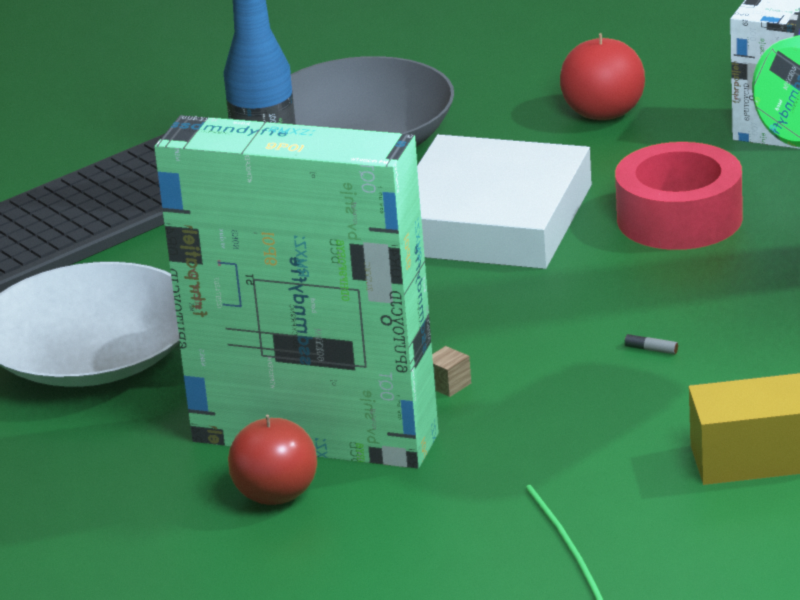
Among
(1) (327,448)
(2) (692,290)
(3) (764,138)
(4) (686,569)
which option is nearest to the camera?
(4) (686,569)

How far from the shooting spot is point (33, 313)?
2.615m

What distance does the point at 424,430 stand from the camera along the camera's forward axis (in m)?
2.395

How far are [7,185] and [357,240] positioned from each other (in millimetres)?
658

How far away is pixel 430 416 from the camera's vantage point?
2407mm

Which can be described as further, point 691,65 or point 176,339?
point 691,65

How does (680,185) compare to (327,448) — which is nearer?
(327,448)

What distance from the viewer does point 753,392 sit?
2.349m

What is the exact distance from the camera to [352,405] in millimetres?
2379

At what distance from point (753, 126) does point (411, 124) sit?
326 mm

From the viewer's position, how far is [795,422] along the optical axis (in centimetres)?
232.2

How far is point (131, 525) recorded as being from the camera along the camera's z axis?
2.352m

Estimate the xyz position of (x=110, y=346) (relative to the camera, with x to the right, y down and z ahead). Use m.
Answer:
(-0.246, 0.040, 2.582)

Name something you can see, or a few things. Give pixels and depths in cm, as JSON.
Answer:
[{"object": "cube", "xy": [451, 371], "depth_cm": 247.1}, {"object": "box", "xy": [300, 284], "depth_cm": 233.6}]

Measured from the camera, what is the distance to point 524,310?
2.591m

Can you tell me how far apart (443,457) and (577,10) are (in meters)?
0.829

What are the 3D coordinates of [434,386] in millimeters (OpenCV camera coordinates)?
(27, 69, 2409)

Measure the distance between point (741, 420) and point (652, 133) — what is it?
0.593 metres
